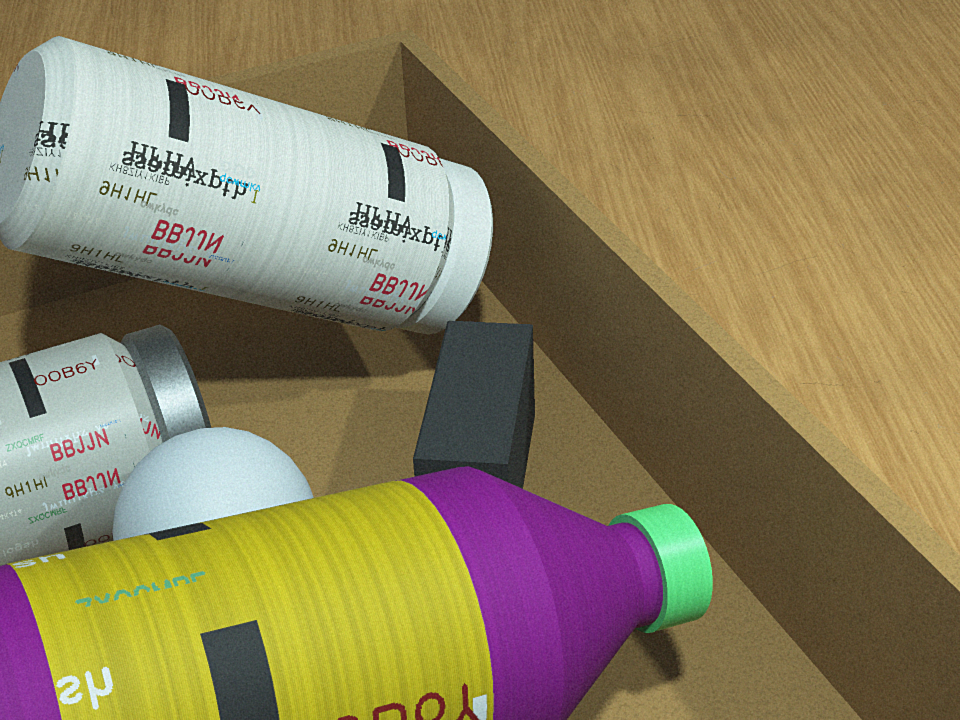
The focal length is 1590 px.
25 centimetres — is the bottle seen at (x=348, y=609) closer than that to the camera?
A) No
B) Yes
Answer: A) No
Find the depth of the box seen at (x=480, y=402).
A) 79.6 centimetres
B) 48.7 centimetres
Answer: B) 48.7 centimetres
point (x=39, y=70) further from lens than point (x=280, y=19)
A) Yes
B) No
Answer: B) No
Which one is closer to the lens, the jar seen at (x=234, y=194) or point (x=98, y=560), in this image?
A) the jar seen at (x=234, y=194)
B) point (x=98, y=560)
Answer: B) point (x=98, y=560)
